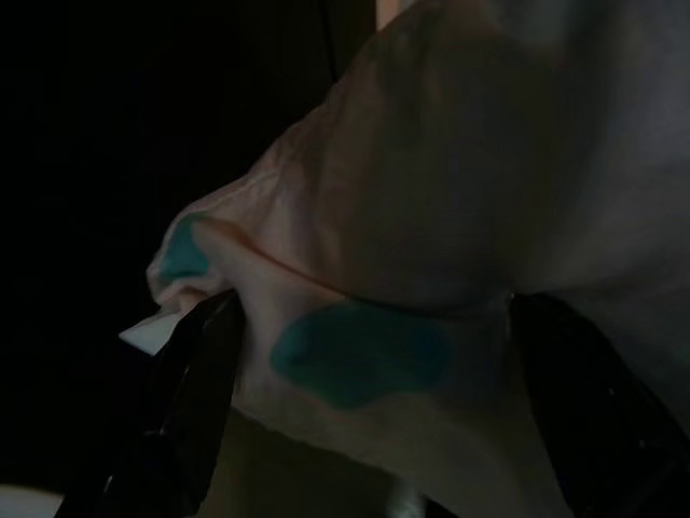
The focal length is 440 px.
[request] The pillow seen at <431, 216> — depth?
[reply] About 9.7 cm.
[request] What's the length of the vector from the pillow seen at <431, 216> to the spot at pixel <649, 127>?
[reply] About 4.4 cm.
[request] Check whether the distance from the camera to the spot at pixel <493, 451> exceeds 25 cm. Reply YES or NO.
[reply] NO.
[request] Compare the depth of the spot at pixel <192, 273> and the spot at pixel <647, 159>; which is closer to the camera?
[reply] The spot at pixel <647, 159>.
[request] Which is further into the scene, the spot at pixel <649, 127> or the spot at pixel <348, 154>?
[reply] The spot at pixel <348, 154>.
